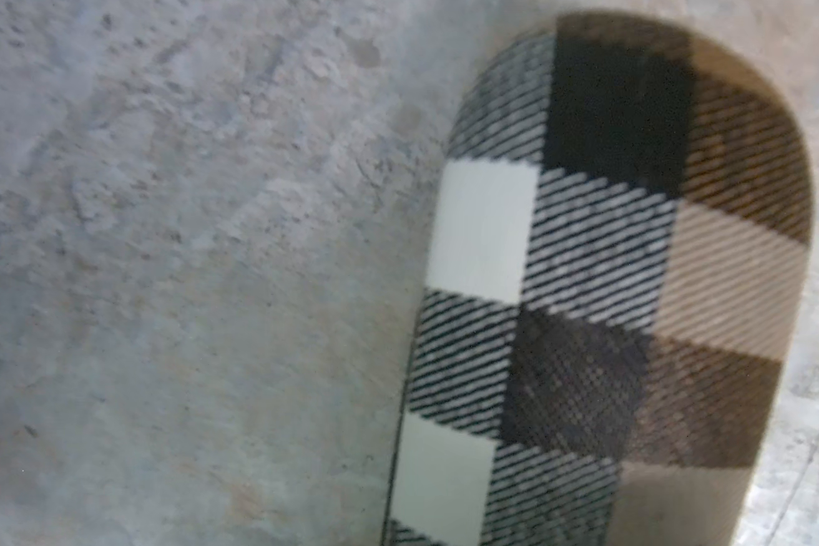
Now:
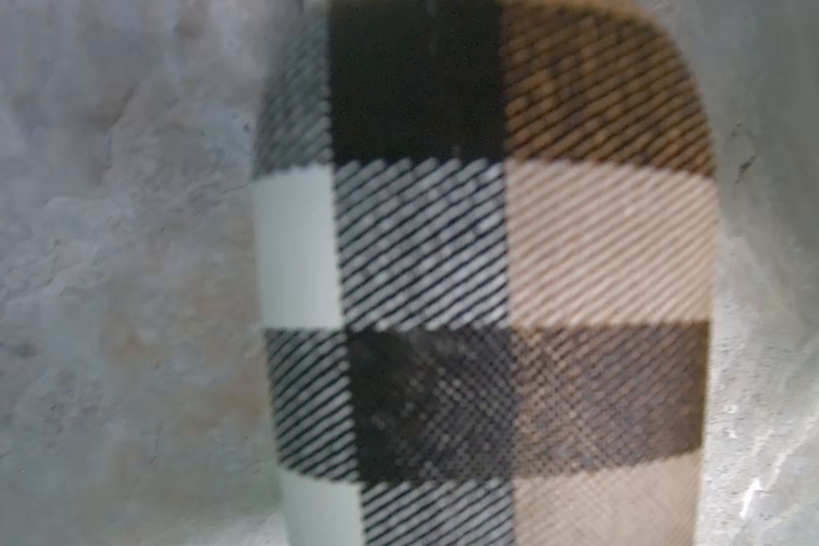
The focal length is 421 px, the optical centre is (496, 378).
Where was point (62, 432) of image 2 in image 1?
[381, 204]
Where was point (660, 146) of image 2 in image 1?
moved
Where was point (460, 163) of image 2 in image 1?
moved
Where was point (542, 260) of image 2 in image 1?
moved
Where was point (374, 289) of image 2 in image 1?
moved
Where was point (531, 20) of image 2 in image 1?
moved
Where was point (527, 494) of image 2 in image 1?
moved
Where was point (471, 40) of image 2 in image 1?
moved
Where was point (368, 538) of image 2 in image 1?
moved
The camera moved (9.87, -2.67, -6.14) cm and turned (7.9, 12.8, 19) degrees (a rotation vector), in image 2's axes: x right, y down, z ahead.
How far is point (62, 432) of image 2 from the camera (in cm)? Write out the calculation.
In image 1: (381, 204)
Lens distortion: small, but non-square pixels can throw off triangulation
Depth by eye ≈ 14.5 cm
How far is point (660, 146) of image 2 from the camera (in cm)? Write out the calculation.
In image 1: it moved, so can't triangulate
Depth by eye ≈ 5.3 cm
